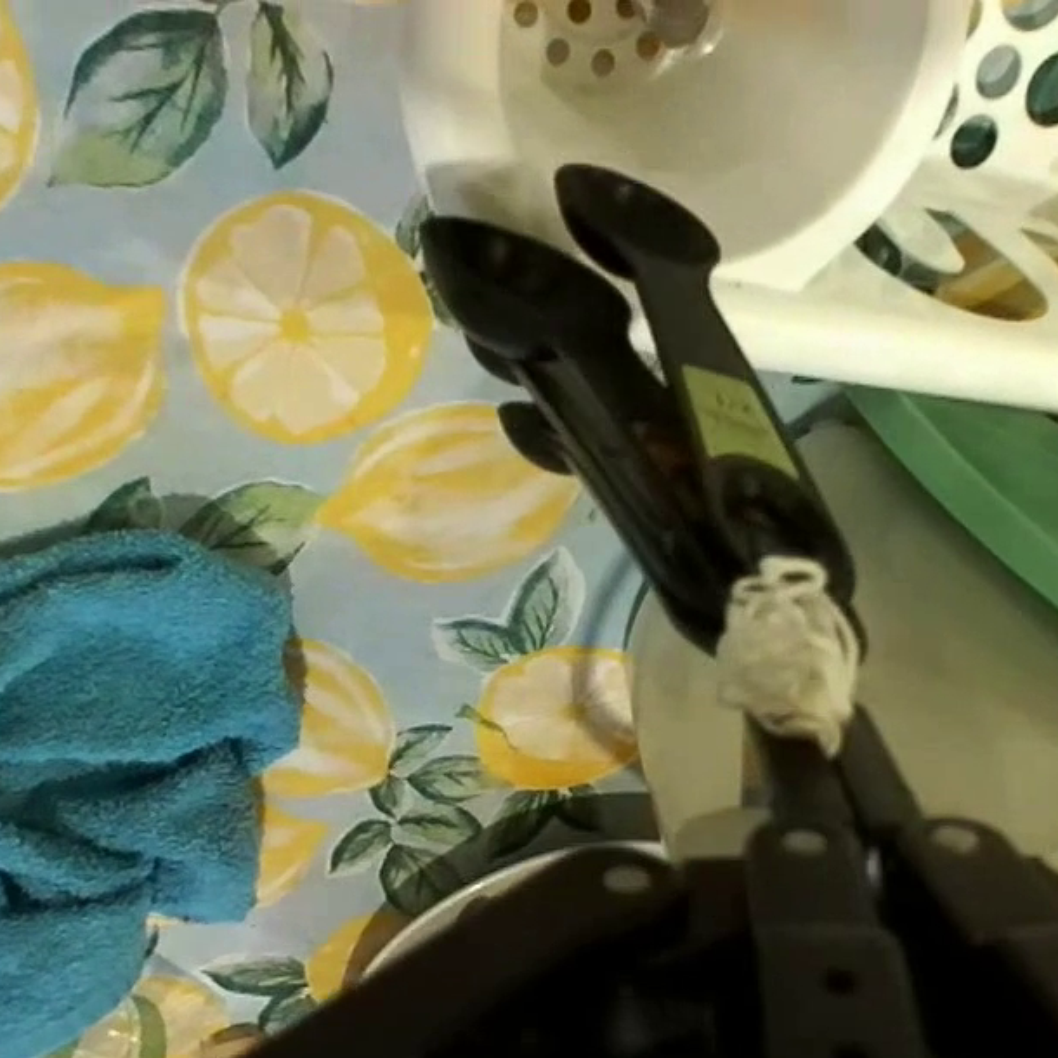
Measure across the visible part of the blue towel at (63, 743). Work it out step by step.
Actual span: about 15.5 cm
Opposite edges: (14, 557), (129, 988)
Span in pixels = sqrt((129 - 14)^2 + (988 - 557)^2) = 446 px
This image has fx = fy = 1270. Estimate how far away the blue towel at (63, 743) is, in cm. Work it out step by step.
Depth = focal length * actual span / span in pixels = 1270 * 15.5 / 446 = 44.1 cm
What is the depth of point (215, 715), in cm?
41.6
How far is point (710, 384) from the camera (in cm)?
19.1
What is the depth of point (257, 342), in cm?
39.0
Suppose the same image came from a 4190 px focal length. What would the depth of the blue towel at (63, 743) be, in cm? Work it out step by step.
Depth = focal length * actual span / span in pixels = 4190 * 15.5 / 446 = 145.6 cm
